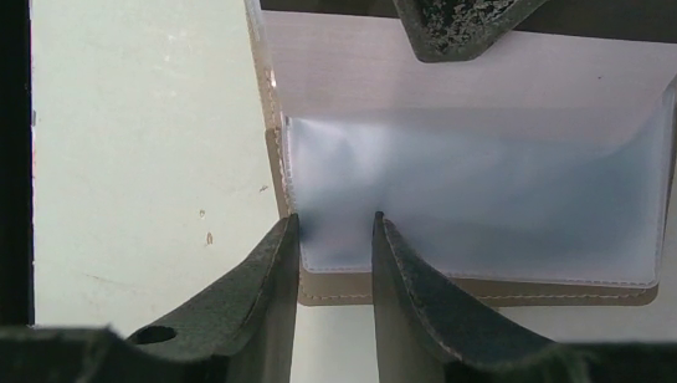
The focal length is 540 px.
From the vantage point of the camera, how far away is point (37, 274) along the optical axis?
176 mm

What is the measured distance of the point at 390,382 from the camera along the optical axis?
10.1 cm

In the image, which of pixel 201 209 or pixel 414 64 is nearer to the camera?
pixel 414 64

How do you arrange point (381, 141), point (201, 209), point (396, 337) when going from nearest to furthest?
point (396, 337), point (381, 141), point (201, 209)

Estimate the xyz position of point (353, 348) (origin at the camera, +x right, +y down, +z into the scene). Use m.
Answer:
(0.005, 0.051, 0.178)

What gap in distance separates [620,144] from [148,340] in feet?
0.366

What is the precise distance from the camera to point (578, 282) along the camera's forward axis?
0.463 feet

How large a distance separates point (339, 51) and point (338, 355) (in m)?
0.107

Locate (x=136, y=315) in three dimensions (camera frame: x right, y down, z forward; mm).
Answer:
(-67, 41, 180)

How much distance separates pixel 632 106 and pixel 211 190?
111 millimetres

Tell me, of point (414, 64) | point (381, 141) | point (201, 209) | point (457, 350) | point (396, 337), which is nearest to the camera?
point (457, 350)

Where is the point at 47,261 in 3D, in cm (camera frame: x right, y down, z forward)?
(-9.4, 2.2, 17.3)

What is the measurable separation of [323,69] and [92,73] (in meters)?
0.068

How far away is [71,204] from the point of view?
6.38 inches

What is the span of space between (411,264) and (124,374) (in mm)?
76

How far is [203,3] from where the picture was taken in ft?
0.432

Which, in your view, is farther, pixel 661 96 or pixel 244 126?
pixel 244 126

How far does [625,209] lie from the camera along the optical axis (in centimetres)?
13.2

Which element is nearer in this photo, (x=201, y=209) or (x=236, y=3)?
(x=236, y=3)

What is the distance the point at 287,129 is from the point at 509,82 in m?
0.056

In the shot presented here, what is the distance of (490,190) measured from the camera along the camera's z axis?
0.137 meters

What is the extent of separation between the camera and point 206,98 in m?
0.143

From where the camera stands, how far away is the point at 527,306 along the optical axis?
163mm
